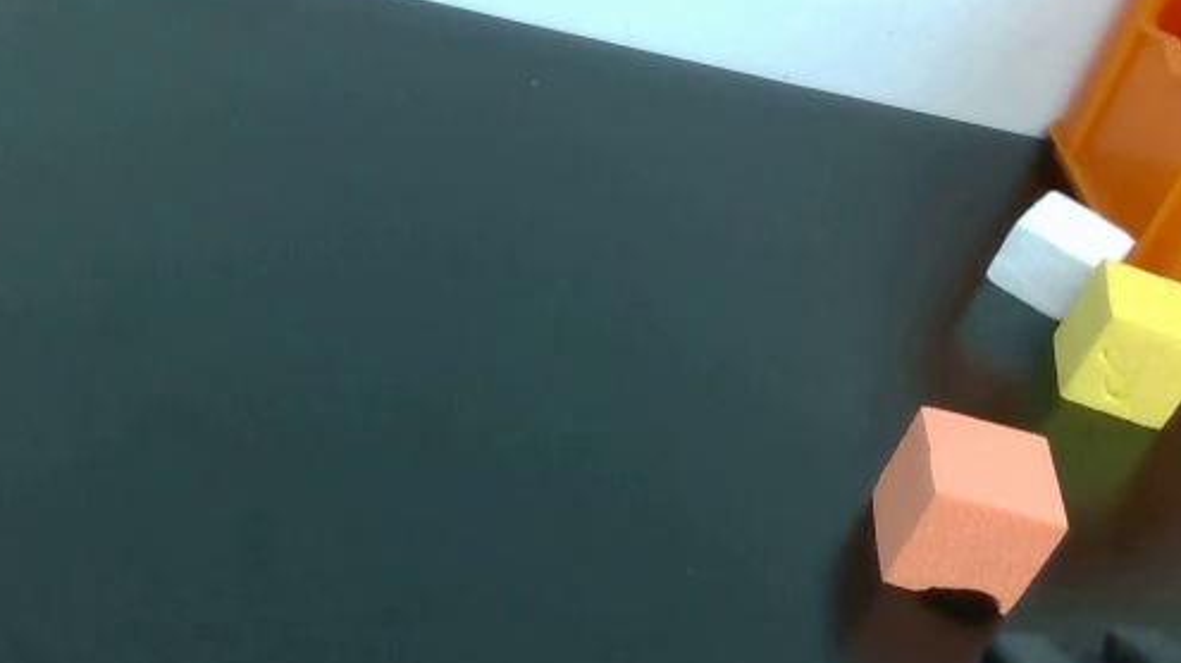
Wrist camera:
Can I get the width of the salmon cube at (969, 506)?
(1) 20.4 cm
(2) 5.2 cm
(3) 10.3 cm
(2)
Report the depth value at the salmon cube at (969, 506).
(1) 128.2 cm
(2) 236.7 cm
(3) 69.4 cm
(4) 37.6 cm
(4)
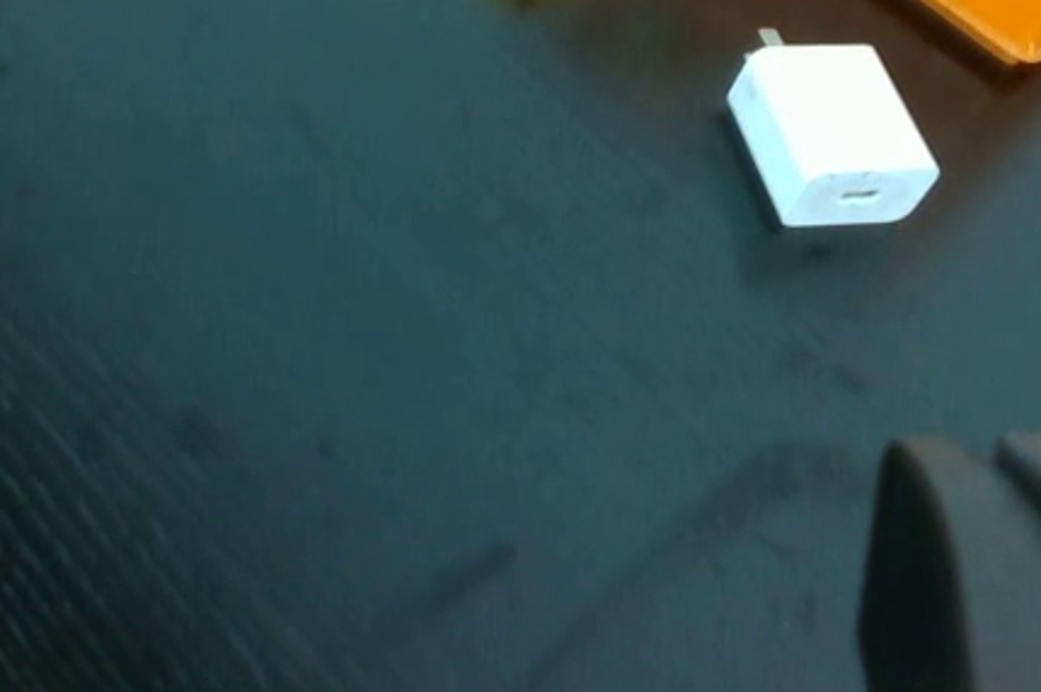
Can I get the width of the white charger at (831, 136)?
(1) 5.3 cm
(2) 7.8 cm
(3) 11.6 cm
(1)
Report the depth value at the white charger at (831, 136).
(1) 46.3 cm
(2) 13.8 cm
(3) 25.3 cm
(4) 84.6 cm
(1)
